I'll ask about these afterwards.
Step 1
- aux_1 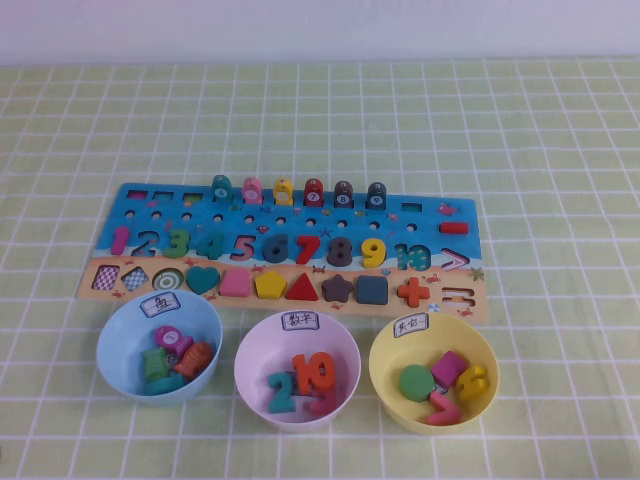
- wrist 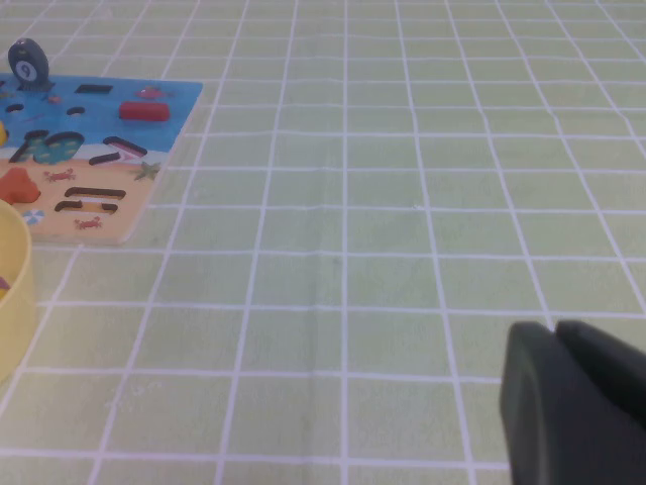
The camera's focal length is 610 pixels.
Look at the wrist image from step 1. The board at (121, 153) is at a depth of 0.389 meters.
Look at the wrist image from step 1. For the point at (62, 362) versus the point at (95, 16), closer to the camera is the point at (62, 362).
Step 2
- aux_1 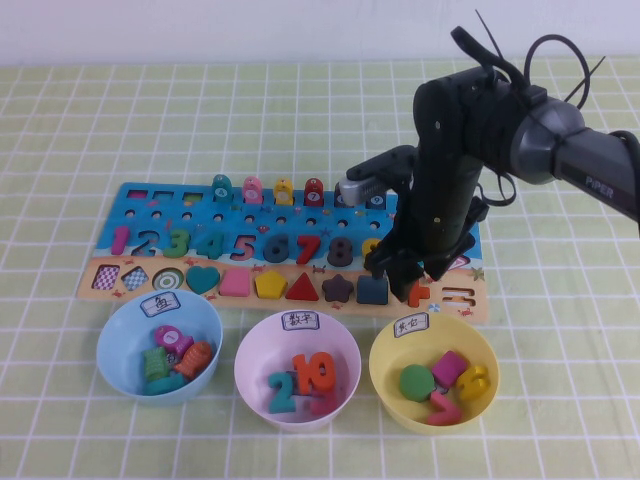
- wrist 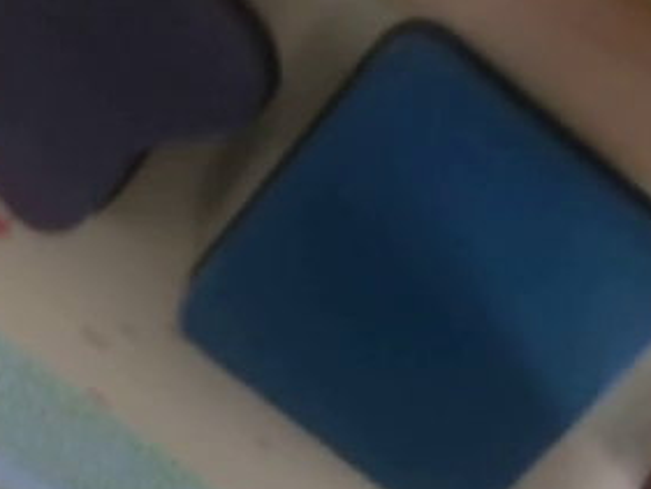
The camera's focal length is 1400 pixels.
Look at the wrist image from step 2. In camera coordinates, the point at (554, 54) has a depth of 0.117 meters.
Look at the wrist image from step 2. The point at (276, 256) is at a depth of 0.121 meters.
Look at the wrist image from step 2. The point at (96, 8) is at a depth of 0.114 meters.
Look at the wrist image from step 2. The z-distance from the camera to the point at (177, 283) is 0.126 meters.
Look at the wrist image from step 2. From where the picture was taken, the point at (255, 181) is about 0.123 meters away.
